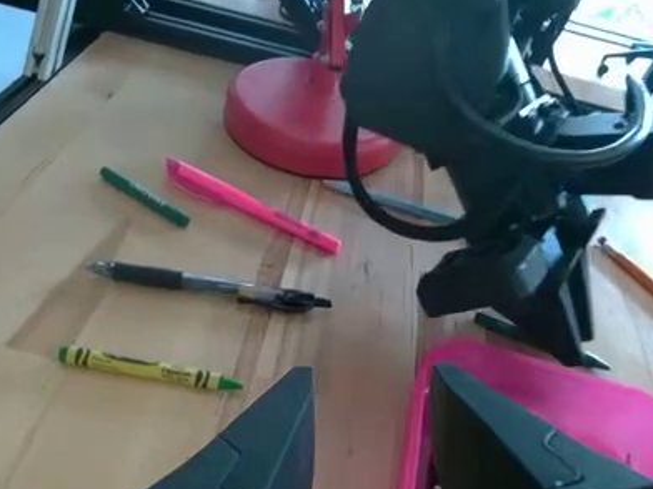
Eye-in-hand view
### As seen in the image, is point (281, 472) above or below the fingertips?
Below

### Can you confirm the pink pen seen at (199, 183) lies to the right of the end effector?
No

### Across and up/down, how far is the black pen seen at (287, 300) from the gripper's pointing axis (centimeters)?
Left by 2.9 cm, then down by 5.7 cm

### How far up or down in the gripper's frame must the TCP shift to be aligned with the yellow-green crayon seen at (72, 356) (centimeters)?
Down by 6.6 cm

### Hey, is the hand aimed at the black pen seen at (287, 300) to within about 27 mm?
No

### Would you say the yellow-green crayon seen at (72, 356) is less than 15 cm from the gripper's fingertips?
No

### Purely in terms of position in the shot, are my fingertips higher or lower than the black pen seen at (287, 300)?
Lower

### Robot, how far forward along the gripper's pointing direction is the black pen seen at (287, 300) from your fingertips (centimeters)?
20.0 cm

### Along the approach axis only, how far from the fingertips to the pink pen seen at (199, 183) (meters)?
0.276 m

